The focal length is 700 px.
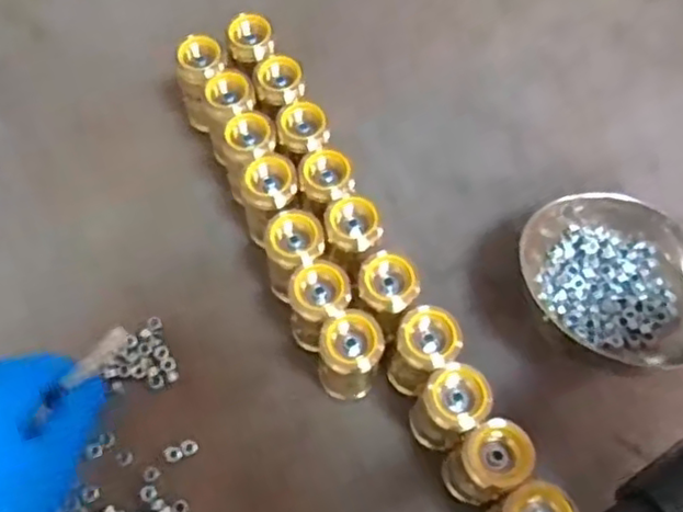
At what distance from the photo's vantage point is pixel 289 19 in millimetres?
481

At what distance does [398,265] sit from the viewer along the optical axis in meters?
0.361

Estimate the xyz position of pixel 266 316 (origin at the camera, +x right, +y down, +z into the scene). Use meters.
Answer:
(-0.044, 0.035, 0.406)

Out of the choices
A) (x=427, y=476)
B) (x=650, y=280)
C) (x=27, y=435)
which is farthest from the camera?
(x=650, y=280)

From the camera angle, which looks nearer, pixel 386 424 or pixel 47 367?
pixel 47 367

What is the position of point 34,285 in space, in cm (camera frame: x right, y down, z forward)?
(-18.2, 1.8, 40.3)

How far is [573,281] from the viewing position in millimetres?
408

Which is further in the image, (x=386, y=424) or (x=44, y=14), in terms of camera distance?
(x=44, y=14)

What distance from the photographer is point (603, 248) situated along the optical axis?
0.413 meters

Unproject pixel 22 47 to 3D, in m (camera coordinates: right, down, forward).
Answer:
(-0.215, -0.140, 0.460)

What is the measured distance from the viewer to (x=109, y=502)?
35.8 centimetres

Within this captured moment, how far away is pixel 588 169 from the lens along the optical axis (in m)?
0.448

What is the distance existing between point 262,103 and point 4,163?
169 millimetres

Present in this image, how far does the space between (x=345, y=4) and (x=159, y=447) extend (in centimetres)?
31.1

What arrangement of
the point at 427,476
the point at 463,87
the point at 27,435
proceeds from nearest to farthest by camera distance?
the point at 27,435 < the point at 427,476 < the point at 463,87

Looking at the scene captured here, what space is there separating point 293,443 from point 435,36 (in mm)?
283

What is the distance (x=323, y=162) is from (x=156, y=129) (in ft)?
0.451

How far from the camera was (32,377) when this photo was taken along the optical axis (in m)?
0.318

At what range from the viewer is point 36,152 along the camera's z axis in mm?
434

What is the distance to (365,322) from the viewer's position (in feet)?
1.134

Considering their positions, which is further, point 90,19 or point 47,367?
point 90,19

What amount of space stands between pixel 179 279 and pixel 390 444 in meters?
0.155

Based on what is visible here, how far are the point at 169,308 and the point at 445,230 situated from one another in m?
0.172
